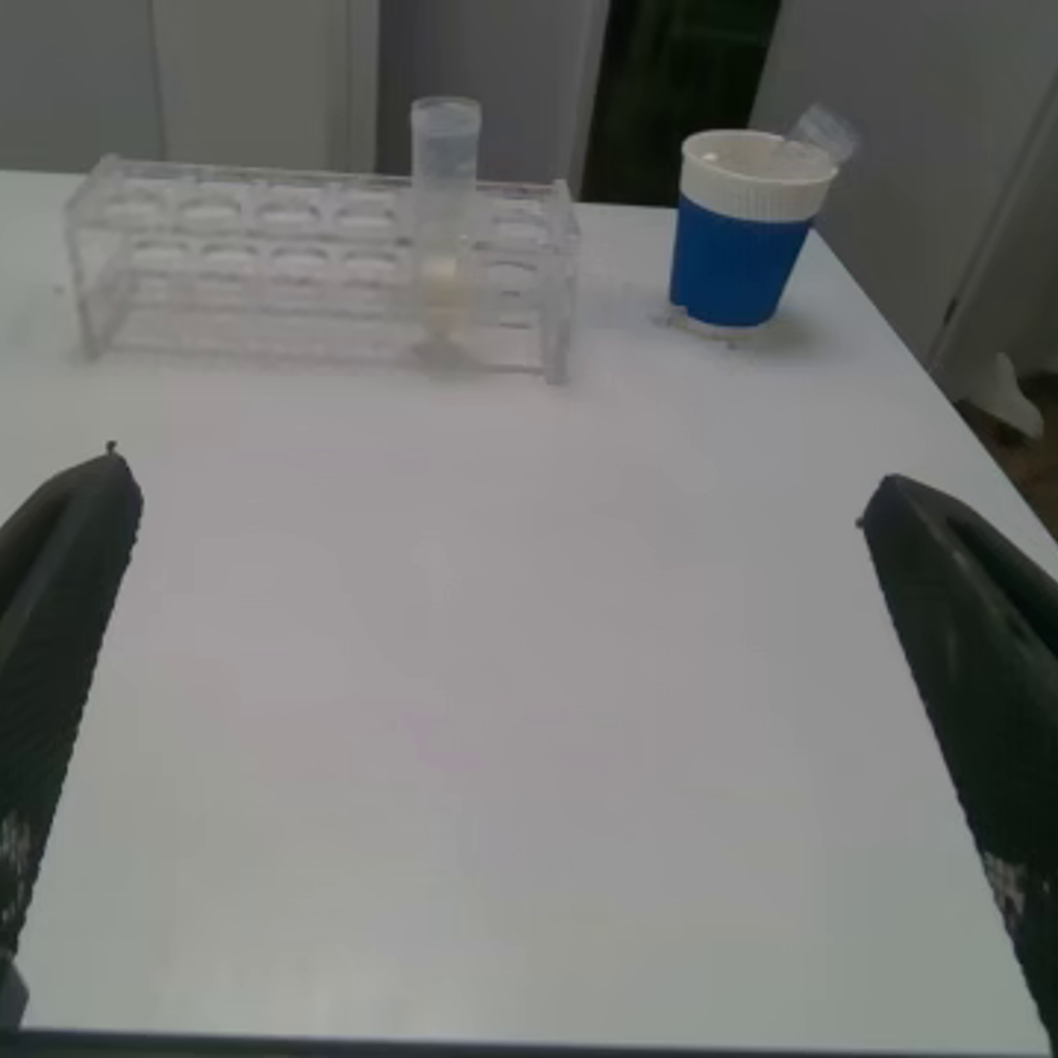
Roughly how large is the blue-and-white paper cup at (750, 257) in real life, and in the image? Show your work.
Actual size ~ 10.2 cm
Opposite edges: (744, 327), (762, 133)
Size in pixels = sqrt((762 - 744)**2 + (327 - 133)**2) = 195 px
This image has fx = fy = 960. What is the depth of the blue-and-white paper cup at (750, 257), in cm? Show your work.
Depth = focal length * actual size / size in pixels = 960 * 10.2 / 195 = 50.2 cm
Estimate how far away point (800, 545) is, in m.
0.39
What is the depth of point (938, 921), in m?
0.27
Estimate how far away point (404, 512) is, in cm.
39.1
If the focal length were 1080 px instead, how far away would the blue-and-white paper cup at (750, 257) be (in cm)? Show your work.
Depth = focal length * actual size / size in pixels = 1080 * 10.2 / 195 = 56.5 cm
